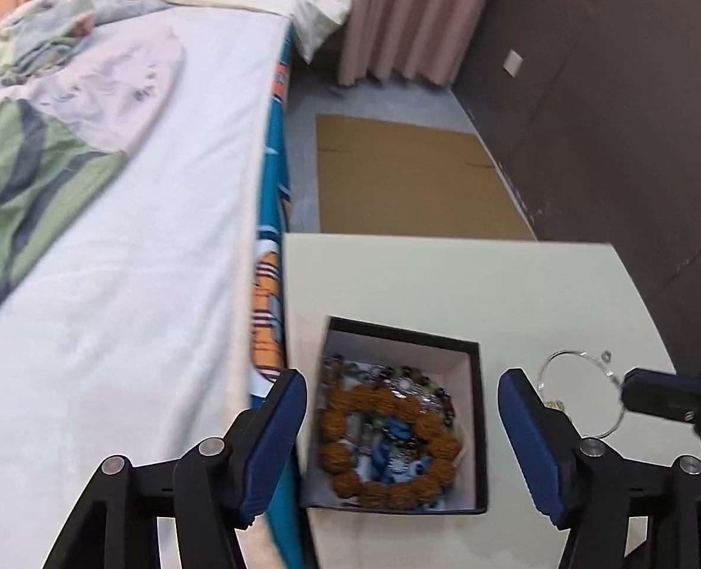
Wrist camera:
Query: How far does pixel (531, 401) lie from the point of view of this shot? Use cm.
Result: Its depth is about 8.9 centimeters.
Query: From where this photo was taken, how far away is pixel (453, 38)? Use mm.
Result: Approximately 1307 millimeters.
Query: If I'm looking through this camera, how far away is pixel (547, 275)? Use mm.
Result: Close to 366 millimeters.
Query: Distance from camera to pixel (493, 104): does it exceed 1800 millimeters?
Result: No.
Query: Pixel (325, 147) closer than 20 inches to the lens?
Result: No.
